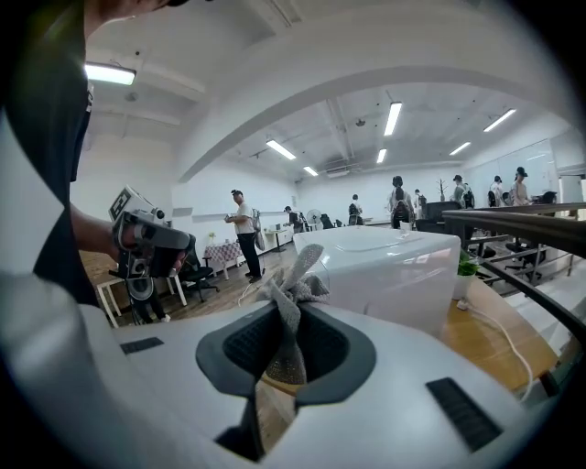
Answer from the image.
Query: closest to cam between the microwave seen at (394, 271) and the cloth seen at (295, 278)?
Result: The cloth is the nearer one.
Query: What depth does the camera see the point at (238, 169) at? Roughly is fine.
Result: That's 12 feet.
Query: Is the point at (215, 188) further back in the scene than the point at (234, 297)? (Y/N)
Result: Y
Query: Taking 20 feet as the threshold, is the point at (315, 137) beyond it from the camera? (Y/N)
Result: N
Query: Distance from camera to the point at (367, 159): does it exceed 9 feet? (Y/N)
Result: Y
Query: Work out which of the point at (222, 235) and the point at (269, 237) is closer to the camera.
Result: The point at (222, 235) is closest.
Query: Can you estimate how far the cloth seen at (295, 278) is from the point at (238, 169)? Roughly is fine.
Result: About 14 feet.
